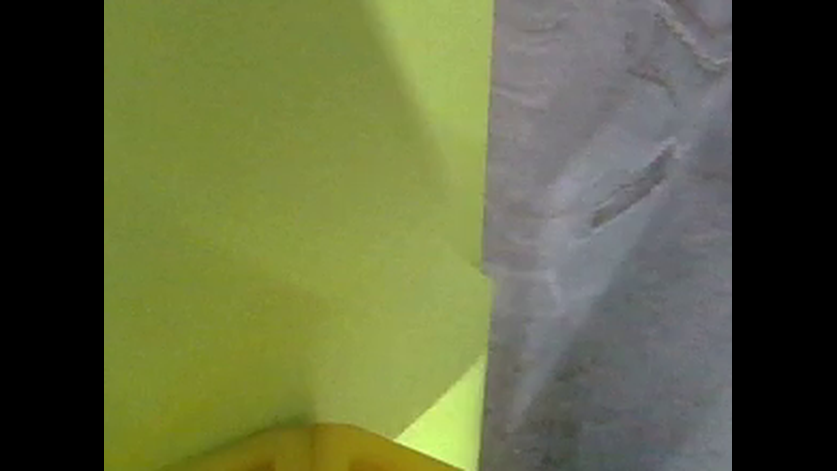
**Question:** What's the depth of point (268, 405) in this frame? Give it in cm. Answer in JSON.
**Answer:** {"answer_cm": 8.6}

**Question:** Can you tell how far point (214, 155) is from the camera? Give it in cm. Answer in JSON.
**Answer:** {"answer_cm": 7.1}

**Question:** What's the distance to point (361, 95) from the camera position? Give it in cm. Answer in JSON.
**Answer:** {"answer_cm": 8.2}

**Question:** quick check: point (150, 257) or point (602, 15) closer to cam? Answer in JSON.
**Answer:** {"answer": "point (150, 257)"}

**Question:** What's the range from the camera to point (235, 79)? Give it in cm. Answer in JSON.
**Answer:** {"answer_cm": 7.0}

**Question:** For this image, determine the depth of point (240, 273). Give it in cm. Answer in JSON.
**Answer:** {"answer_cm": 7.8}

